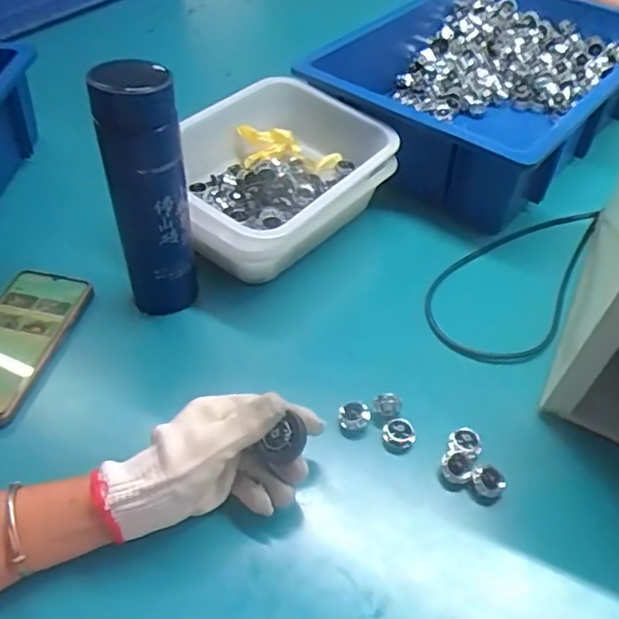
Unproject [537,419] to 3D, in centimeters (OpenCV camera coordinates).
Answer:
(19.5, 9.4, 53.0)

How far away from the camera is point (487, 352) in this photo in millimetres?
586

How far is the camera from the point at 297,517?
1.568ft

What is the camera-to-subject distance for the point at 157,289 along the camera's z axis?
0.61 meters

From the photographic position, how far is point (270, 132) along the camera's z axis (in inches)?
29.65

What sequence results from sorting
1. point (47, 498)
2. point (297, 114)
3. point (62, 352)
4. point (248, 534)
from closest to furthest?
point (47, 498) → point (248, 534) → point (62, 352) → point (297, 114)

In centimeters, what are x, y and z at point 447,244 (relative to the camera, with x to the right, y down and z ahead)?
(15.4, -7.3, 69.2)

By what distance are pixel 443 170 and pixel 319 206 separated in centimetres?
17.6

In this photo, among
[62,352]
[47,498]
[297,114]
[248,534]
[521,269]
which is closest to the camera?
[47,498]

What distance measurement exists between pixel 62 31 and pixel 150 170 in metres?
0.93

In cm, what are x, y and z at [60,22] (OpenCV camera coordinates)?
(-49.6, -57.0, 123.1)

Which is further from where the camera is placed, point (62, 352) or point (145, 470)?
point (62, 352)

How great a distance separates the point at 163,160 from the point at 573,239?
468mm

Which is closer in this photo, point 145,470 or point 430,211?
point 145,470

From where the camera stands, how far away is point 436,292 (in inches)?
24.77

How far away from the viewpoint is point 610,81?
2.443 ft

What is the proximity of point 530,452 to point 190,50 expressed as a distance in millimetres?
1137

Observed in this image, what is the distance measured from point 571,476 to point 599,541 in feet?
0.17

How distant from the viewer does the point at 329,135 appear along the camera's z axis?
29.71 inches

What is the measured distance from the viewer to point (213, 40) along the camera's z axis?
1333mm

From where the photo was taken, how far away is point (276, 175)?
27.46 inches

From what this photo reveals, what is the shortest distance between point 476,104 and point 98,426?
69.0cm
